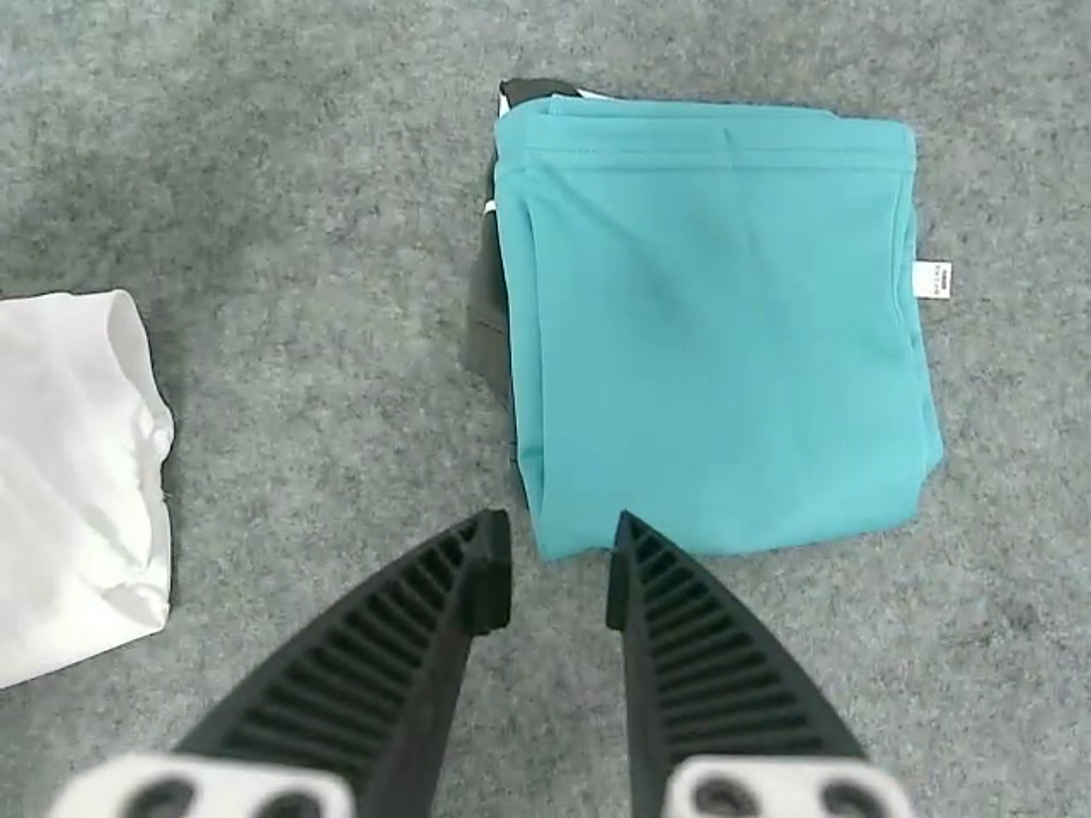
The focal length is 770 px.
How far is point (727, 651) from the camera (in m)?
0.098
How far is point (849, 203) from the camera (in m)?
0.285
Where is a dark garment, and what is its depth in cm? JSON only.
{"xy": [486, 326], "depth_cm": 29.5}
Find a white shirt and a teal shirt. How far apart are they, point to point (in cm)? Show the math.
White shirt: at (69, 479), depth ~ 28.8 cm
Teal shirt: at (716, 326), depth ~ 27.9 cm
Difference across the image ~ 24.7 cm
Depth difference = 28.8 - 27.9 = 0.9 cm
Distance = sqrt(difference across the image**2 + depth difference**2) = sqrt(24.7**2 + 0.9**2) = 24.7 cm
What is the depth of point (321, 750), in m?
0.081
